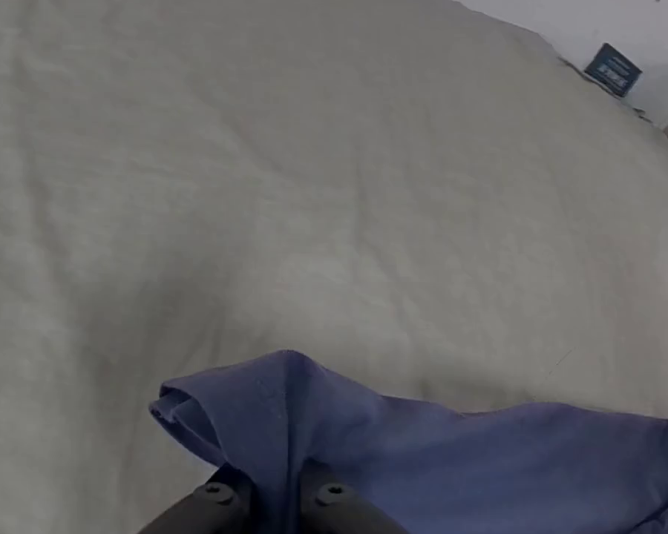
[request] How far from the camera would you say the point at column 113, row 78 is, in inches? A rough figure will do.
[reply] 12
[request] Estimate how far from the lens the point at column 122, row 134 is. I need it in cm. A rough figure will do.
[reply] 28
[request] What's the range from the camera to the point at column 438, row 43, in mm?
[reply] 591
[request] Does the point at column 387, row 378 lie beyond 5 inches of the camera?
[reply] Yes.
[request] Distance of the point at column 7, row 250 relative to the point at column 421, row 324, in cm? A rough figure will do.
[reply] 27
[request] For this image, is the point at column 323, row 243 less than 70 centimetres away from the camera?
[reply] Yes.
